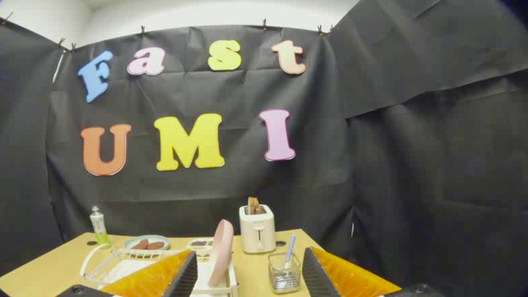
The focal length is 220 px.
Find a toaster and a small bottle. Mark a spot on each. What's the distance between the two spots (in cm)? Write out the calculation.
Toaster: pixel (257, 223), depth ≈ 74.2 cm
Small bottle: pixel (99, 224), depth ≈ 69.7 cm
Difference in the image plane ≈ 65.1 cm
Depth difference = 74.2 − 69.7 = 4.5 cm
Total distance = √(difference in the image plane² + depth difference²) = √(65.1² + 4.5²) = 65.3 cm
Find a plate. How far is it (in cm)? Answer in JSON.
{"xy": [153, 238], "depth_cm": 85.2}
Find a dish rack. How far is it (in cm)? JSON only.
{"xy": [128, 260], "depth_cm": 59.7}
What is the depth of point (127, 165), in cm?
98.9
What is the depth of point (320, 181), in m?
1.15
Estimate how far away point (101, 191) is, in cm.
95.3
